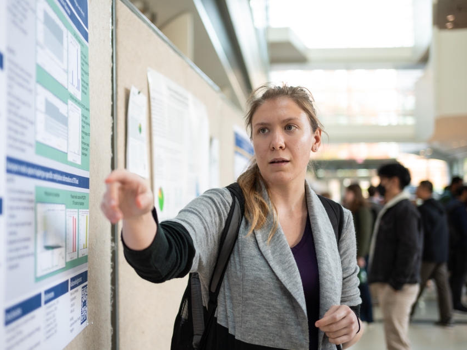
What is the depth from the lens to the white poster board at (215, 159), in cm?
317.3
